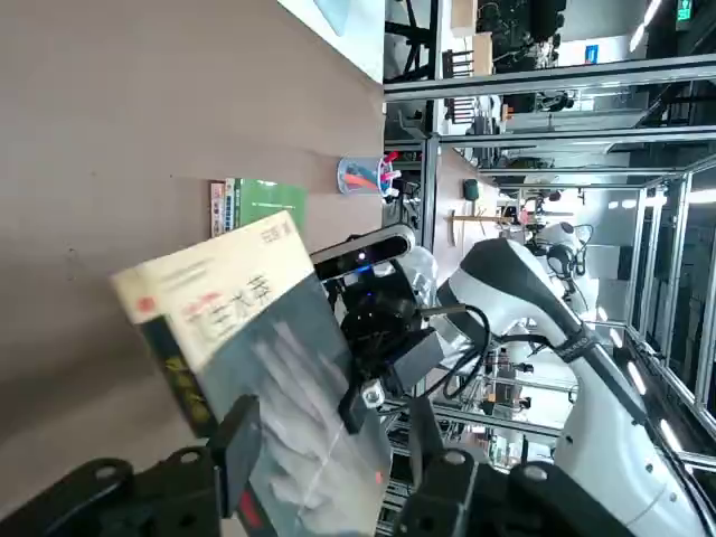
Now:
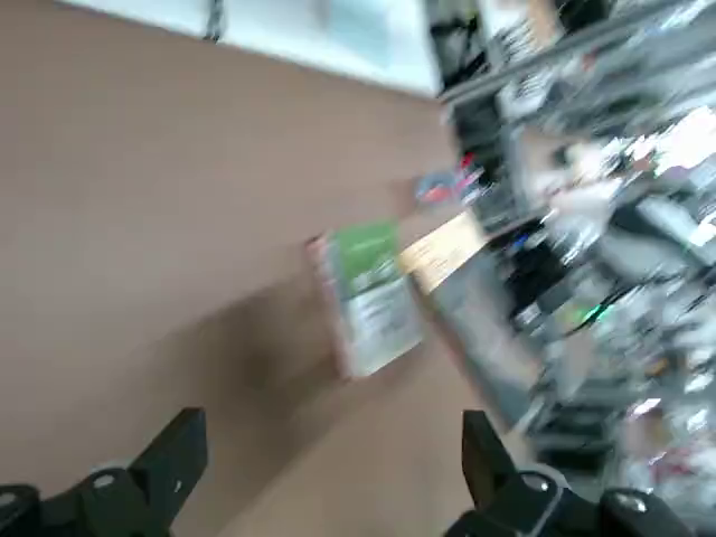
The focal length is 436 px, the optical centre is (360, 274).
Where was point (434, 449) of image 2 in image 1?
hidden
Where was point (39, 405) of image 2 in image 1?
out of view
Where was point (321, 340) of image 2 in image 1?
hidden
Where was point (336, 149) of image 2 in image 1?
[265, 92]
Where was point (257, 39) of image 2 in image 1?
out of view
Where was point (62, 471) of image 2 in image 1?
out of view
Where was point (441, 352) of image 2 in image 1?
hidden
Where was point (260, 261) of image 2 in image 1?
[140, 184]
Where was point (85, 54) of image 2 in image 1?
out of view
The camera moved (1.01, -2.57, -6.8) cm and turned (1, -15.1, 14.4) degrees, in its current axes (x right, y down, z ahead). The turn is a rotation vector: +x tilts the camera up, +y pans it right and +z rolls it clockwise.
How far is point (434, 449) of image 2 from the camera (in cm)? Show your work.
In image 1: hidden, so can't triangulate
Depth by eye: about 85.2 cm
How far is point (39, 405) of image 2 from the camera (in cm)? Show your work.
In image 1: out of view, so can't triangulate
Depth by eye: about 38.1 cm
